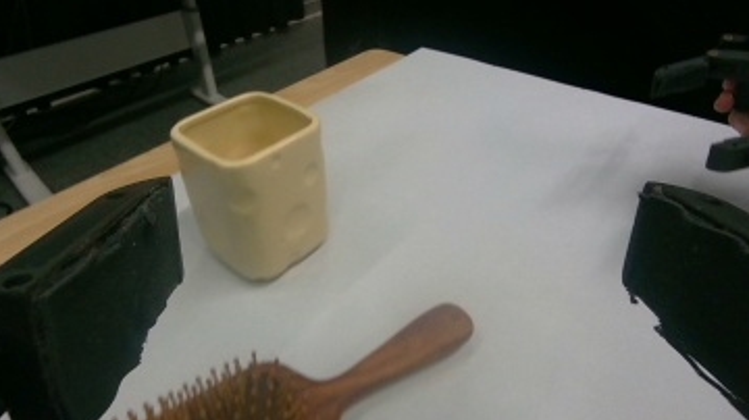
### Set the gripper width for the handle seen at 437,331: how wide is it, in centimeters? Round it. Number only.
2

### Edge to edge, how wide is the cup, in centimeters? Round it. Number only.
10

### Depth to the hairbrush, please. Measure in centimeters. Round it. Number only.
24

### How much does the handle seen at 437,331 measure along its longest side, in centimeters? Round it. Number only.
10

